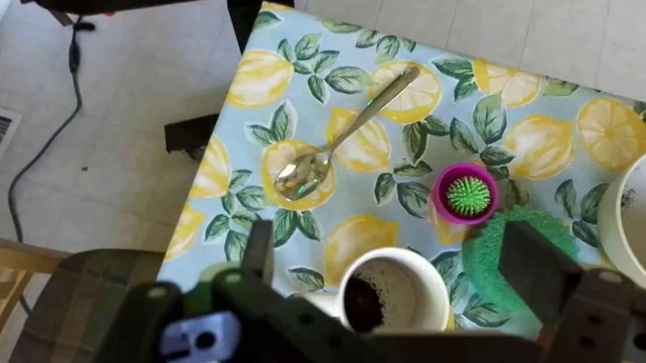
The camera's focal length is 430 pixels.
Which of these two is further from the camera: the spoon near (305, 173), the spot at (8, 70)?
The spot at (8, 70) is more distant.

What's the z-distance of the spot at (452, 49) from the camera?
Approximately 1348 mm.

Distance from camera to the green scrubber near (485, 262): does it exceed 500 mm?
no

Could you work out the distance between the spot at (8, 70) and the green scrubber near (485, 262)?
approx 1475 mm

